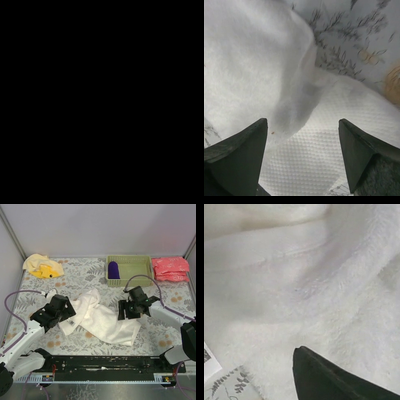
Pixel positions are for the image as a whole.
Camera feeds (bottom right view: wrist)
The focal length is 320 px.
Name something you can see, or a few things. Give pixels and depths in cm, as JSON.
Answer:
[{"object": "towel", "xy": [257, 241], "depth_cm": 18.8}]

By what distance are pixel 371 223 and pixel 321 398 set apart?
0.386 feet

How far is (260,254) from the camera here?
0.190 metres

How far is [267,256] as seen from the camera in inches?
7.55

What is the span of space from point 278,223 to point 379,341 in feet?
0.466

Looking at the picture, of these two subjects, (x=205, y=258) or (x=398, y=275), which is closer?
(x=205, y=258)

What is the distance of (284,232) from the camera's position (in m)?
0.194

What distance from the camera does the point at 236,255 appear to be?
0.609ft

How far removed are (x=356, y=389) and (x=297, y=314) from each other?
0.324 feet

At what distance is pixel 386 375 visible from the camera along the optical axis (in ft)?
0.979

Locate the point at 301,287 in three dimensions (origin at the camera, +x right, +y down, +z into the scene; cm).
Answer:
(-0.1, -0.8, 19.6)

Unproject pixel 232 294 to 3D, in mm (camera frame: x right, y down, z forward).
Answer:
(-41, -5, 189)

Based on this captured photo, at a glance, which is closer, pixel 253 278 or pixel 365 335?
pixel 253 278

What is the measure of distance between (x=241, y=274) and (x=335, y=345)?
11.7 centimetres

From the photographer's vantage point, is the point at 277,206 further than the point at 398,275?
No

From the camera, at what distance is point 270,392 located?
277mm

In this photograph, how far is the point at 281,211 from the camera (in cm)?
19.0

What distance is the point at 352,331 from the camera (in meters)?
0.277
